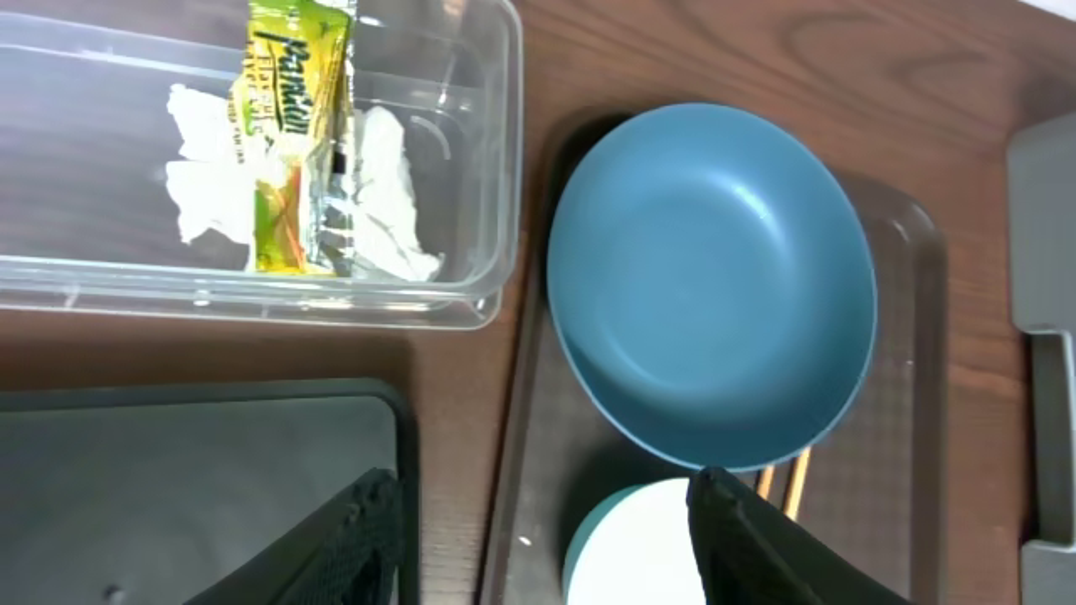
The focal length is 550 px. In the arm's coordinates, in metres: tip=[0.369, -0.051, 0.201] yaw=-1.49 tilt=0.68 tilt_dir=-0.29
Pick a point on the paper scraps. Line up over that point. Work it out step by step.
Paper scraps: at (395, 187)
Spot straight below the gripper: (428, 428)
Error right in the picture ≈ -0.024 m
Error up in the picture ≈ 0.120 m
Picture right, in the arm's axes = (cos(yaw), sin(yaw)) = (cos(-1.49), sin(-1.49)) = (0.081, -0.997)
Picture up, in the arm's axes = (-sin(yaw), cos(yaw)) = (0.997, 0.081)
Move = error right * picture right + error up * picture up = -0.024 * (0.081, -0.997) + 0.120 * (0.997, 0.081) = (0.118, 0.034) m
New position = tip + move = (0.369, -0.051) + (0.118, 0.034) = (0.487, -0.017) m
Distance to move = sqrt(0.118^2 + 0.034^2) = 0.123 m
Lined up already (within 0.02 m)? 0.123 >= 0.02, so no
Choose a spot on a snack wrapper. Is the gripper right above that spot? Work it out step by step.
Snack wrapper: at (290, 153)
Spot straight below the gripper: (428, 428)
Error right in the picture ≈ -0.071 m
Error up in the picture ≈ 0.123 m
Picture right, in the arm's axes = (cos(yaw), sin(yaw)) = (cos(-1.49), sin(-1.49)) = (0.081, -0.997)
Picture up, in the arm's axes = (-sin(yaw), cos(yaw)) = (0.997, 0.081)
Move = error right * picture right + error up * picture up = -0.071 * (0.081, -0.997) + 0.123 * (0.997, 0.081) = (0.117, 0.081) m
New position = tip + move = (0.369, -0.051) + (0.117, 0.081) = (0.486, 0.030) m
Distance to move = sqrt(0.117^2 + 0.081^2) = 0.142 m
Lined up (within 0.02 m)? 0.142 >= 0.02, so no
